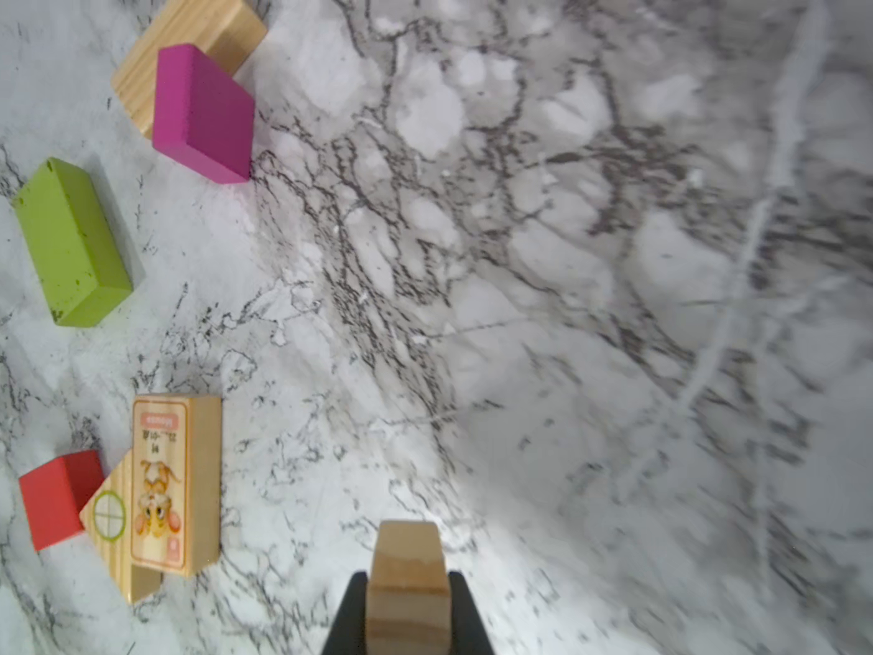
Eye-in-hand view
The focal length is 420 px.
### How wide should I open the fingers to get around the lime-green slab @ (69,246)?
3.4 centimeters

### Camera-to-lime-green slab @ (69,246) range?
17.0 centimeters

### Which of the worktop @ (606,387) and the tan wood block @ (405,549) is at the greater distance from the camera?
The worktop

